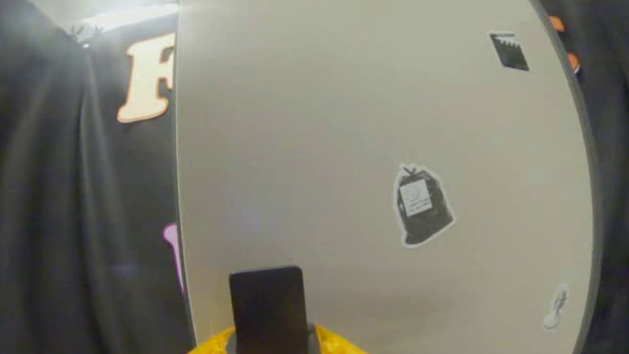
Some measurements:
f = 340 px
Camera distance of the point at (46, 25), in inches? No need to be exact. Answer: Approximately 26 inches
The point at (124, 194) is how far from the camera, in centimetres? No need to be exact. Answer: Approximately 76 centimetres
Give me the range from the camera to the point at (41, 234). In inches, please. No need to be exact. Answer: Approximately 24 inches
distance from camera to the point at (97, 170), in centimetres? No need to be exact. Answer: Approximately 77 centimetres
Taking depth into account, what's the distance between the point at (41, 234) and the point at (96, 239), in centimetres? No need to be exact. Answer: Approximately 16 centimetres
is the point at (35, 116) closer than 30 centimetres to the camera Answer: No
